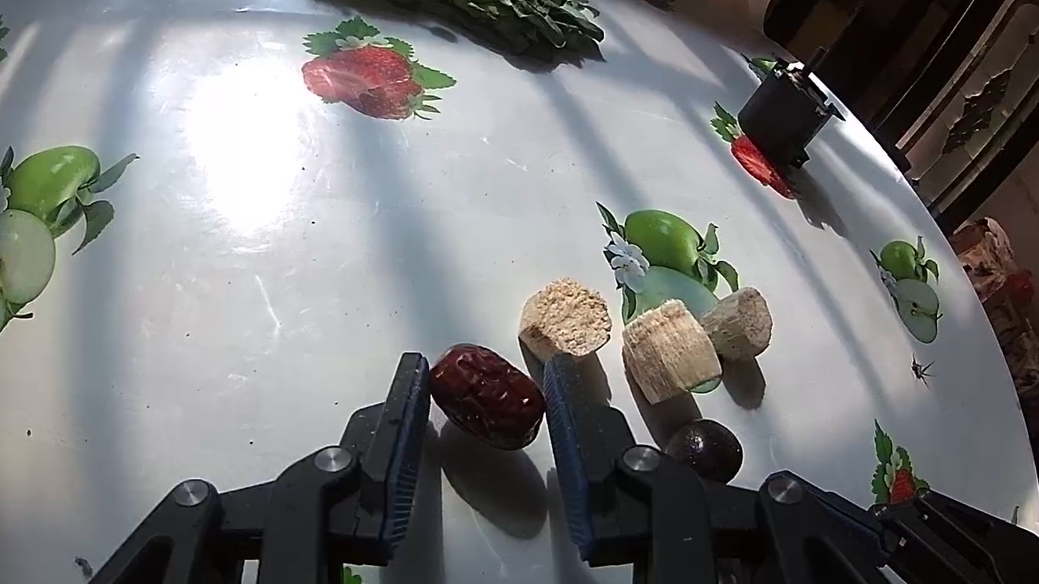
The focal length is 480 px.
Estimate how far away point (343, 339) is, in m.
0.135
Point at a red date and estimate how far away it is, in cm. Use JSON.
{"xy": [482, 393], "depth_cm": 11.6}
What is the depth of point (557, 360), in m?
0.119
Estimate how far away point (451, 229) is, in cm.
17.3
